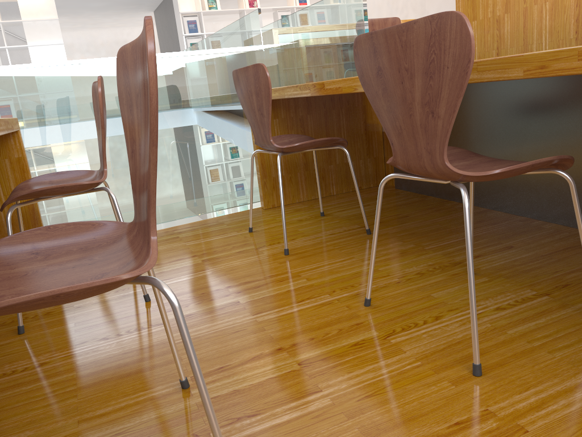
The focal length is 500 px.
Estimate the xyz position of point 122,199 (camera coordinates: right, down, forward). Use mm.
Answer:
(-786, -89, 2351)

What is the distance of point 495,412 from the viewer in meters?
0.89

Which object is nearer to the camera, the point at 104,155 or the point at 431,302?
the point at 431,302

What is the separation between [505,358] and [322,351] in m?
0.39

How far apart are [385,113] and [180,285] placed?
93cm

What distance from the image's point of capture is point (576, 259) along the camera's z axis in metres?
1.52

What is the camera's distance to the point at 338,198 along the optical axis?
271cm

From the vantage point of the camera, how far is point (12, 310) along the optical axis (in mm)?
570

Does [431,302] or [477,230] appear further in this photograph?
[477,230]

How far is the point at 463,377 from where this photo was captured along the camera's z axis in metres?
1.00

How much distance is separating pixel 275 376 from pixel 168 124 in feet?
5.33

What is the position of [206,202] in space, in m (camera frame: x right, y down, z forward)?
(-0.43, -0.08, 2.55)

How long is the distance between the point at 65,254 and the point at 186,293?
0.80 m

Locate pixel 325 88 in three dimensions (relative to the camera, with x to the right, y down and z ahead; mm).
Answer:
(121, -456, 1770)

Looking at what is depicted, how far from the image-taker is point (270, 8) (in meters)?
8.36

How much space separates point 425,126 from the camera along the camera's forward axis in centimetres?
103

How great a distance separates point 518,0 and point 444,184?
0.83 meters

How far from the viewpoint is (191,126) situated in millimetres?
2449

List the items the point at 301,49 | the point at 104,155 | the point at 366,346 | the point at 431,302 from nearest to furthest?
the point at 366,346 < the point at 431,302 < the point at 104,155 < the point at 301,49

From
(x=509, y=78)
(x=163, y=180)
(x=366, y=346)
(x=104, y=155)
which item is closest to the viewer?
(x=509, y=78)

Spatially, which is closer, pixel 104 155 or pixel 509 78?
pixel 509 78

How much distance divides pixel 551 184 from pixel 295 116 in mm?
1273

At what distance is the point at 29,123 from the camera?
212cm
